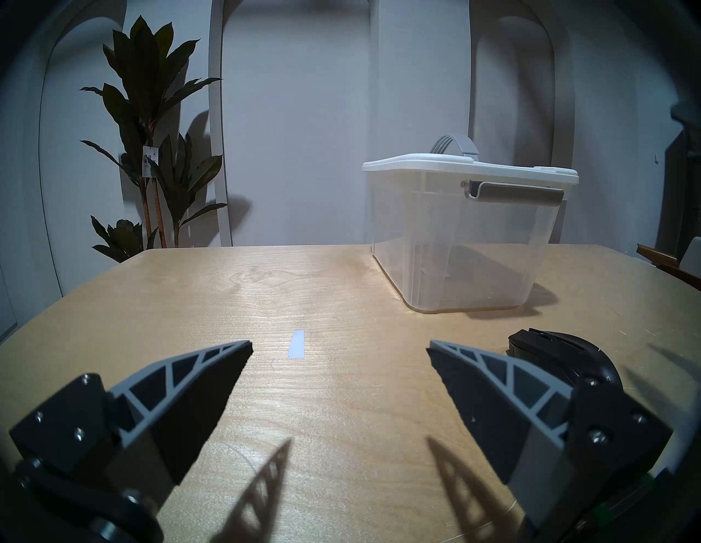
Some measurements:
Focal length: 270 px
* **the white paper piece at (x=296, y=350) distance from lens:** 24.1 cm.
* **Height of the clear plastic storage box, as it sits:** 16.3 cm.
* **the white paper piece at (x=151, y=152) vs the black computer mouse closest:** The black computer mouse.
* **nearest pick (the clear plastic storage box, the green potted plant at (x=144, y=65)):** The clear plastic storage box.
